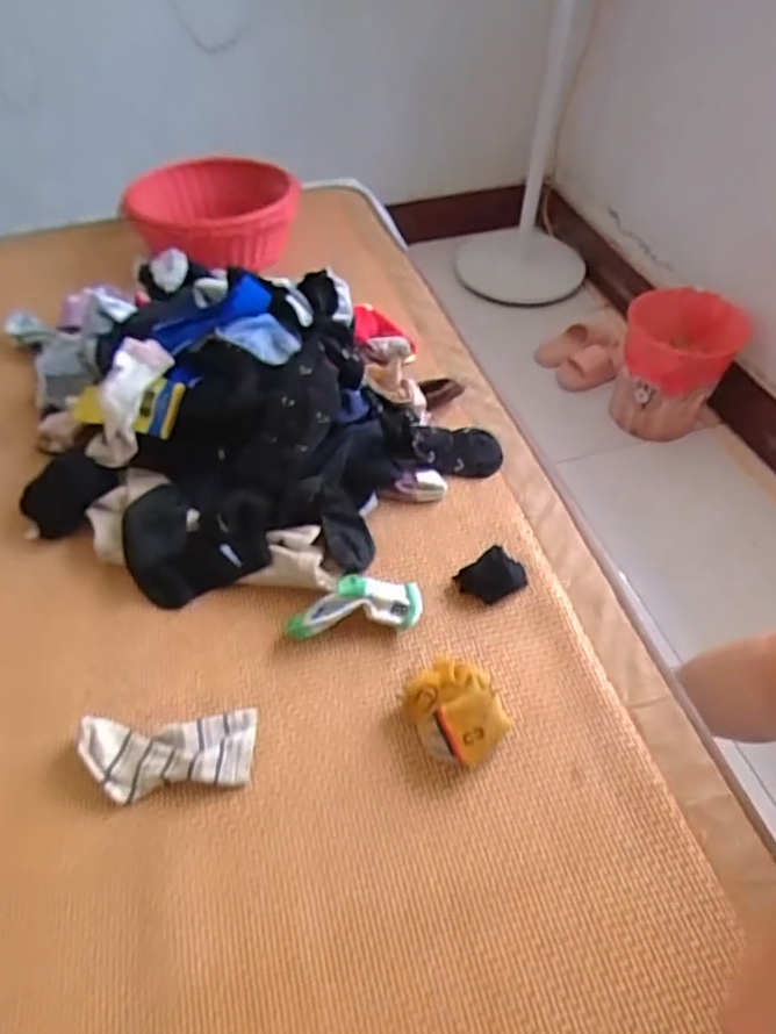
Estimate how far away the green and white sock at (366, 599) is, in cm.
64.8
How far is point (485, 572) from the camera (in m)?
0.66
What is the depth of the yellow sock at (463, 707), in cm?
57.6
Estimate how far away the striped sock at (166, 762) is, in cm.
57.4
